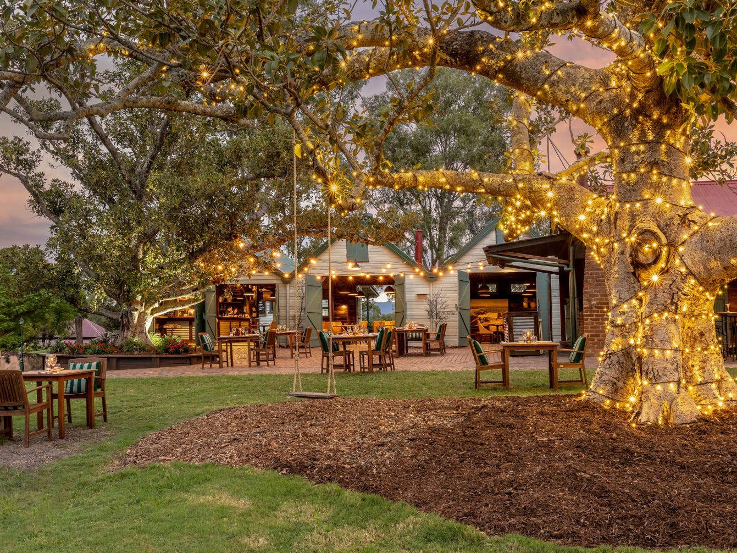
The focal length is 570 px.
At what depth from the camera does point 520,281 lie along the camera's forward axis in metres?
23.6

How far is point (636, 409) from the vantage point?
510 cm

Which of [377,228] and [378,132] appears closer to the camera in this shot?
[378,132]

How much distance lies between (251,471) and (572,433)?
271cm

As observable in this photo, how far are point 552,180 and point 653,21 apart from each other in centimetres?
312

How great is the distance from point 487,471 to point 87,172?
15456 millimetres

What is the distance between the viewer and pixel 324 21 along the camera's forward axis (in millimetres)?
6183

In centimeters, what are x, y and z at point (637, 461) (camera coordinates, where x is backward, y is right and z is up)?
(-405, 195, -134)

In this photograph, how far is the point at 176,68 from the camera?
20.2 ft

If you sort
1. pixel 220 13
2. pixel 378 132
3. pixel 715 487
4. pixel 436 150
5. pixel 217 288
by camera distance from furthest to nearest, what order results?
1. pixel 436 150
2. pixel 217 288
3. pixel 378 132
4. pixel 220 13
5. pixel 715 487

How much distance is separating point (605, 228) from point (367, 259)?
15.7 m

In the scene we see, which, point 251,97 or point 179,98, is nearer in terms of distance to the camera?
point 251,97

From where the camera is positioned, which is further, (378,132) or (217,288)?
(217,288)

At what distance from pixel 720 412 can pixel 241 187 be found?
1252cm

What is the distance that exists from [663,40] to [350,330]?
1292 centimetres

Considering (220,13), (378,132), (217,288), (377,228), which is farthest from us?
(217,288)

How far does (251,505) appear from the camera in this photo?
3906 mm

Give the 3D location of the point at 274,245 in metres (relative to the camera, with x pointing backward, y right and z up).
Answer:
(-16.42, -2.69, 0.87)

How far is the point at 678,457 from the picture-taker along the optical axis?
4.06 metres

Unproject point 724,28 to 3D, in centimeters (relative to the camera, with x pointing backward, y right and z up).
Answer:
(-324, 204, 142)

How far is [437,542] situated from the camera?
125 inches

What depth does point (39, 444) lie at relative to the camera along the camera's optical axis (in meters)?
6.44

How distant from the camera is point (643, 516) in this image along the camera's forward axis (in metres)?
3.24
